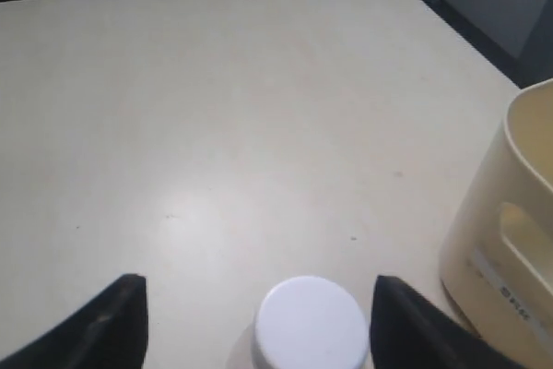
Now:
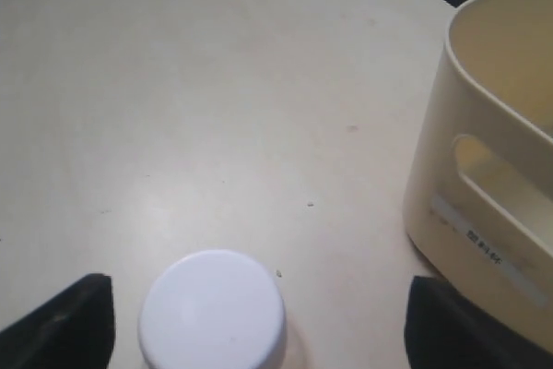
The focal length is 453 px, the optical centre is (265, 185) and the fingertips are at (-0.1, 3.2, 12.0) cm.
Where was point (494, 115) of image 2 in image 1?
[540, 193]
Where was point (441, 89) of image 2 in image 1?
[493, 161]
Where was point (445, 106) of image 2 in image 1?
[496, 176]
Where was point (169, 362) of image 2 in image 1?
[279, 359]
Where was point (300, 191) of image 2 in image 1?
[345, 225]
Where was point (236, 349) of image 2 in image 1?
[328, 360]
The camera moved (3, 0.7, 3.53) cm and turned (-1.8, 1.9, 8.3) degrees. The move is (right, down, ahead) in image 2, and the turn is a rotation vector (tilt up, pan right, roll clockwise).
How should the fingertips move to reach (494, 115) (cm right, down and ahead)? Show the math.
Same point in image 1: (540, 193)
Lens distortion: small
Without the rotation = (540, 193) rotated by (1.8, -1.9, -8.3) degrees = (518, 141)
Shift in y = 141 − 115 = 26 px
Pixels from centre = 141 − 185 = -44 px
Depth = (focal length × move down − pixels from centre × move ahead) / shift = (453 × 0.7 − (-44) × 3.53) / 26 = (317.1 − (-155.32)) / 26 = 472.42 / 26 = 18.2 cm
Right of the camera = (x − centre x) × depth / focal length = (494 − 265) × 18.2 / 453 = 9.2 cm
Down from the camera = (y − centre y) × depth / focal length = (115 − 185) × 18.2 / 453 = -2.8 cm
From the fingertips = (right, down, depth) − fingertips = (9.2, -2.8, 18.2) − (-0.1, 3.2, 12.0) = (9.3, -6.0, 6.2) cm
Between the fingers? no
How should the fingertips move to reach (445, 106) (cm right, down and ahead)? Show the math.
Same point in image 1: (496, 176)
Lens distortion: small
Without the rotation = (496, 176) rotated by (1.8, -1.9, -8.3) degrees = (473, 130)
Shift in x = 473 − 445 = 28 px
Pixels from centre = 473 − 265 = 208 px
Depth = (focal length × move right − pixels from centre × move ahead) / shift = (453 × 3 − 208 × 3.53) / 28 = (1359 − 734.24) / 28 = 624.76 / 28 = 22.3 cm
Right of the camera = (x − centre x) × depth / focal length = (445 − 265) × 22.3 / 453 = 8.9 cm
Down from the camera = (y − centre y) × depth / focal length = (106 − 185) × 22.3 / 453 = -3.9 cm
From the fingertips = (right, down, depth) − fingertips = (8.9, -3.9, 22.3) − (-0.1, 3.2, 12.0) = (9.0, -7.1, 10.3) cm
Between the fingers? no
